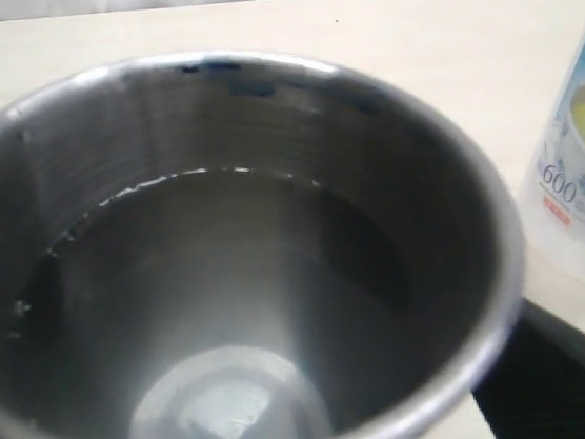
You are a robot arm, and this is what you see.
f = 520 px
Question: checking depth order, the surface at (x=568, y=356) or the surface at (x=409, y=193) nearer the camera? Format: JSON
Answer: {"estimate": "surface at (x=568, y=356)"}

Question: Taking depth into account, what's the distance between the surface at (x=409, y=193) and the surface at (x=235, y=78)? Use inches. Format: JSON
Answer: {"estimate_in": 1.7}

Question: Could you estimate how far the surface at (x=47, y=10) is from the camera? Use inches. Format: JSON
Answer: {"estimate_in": 15.9}

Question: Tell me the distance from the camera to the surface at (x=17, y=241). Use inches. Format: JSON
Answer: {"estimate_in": 3.7}

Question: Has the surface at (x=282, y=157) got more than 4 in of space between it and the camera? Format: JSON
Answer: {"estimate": true}

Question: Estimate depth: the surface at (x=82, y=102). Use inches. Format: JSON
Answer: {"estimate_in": 3.9}

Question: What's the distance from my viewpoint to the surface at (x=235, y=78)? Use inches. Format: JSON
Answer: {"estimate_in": 4.2}

